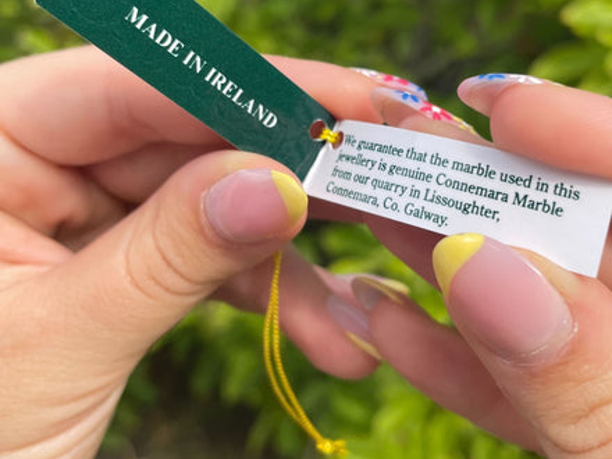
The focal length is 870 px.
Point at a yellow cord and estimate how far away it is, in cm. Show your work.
Position in the image: (280, 373)
Endpoints: (324, 454), (327, 131)
Size in the image = √((327 - 324)² + (454 - 131)²) = 323 px
Real size ≈ 4.5 cm
Depth = focal length × real size / size in the image = 870 × 4.5 / 323 = 12.1 cm
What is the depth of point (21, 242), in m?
0.118
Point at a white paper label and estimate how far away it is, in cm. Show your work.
Position in the image: (468, 192)
Endpoints: (320, 156), (607, 226)
Size in the image = √((607 - 320)² + (226 - 156)²) = 295 px
Real size ≈ 3.2 cm
Depth = focal length × real size / size in the image = 870 × 3.2 / 295 = 9.4 cm
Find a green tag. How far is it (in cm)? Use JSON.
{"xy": [181, 50], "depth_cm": 9.7}
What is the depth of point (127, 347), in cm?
11.1
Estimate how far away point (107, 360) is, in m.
0.111
